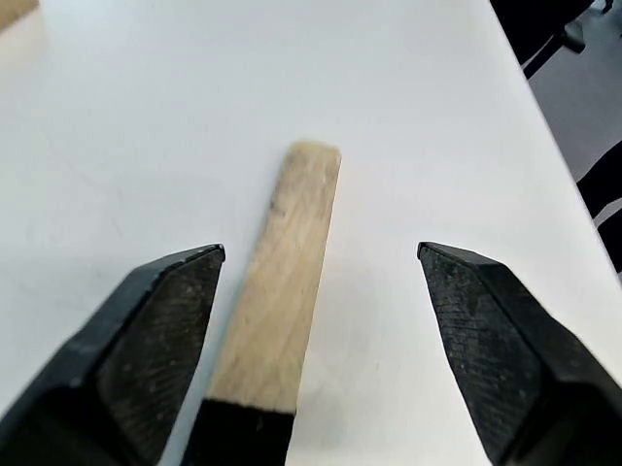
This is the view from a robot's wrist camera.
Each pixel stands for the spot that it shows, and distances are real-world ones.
### How distant is the spot at pixel column 472, row 389 from the spot at pixel column 125, row 225?
13.1 cm

### Give the depth of the spot at pixel column 527, row 293 relative to the camera.
6.3 cm

### From the camera's point of view, is the spot at pixel column 320, row 449 more than 20 cm away? Write 1 for yes and 0 for no.
0

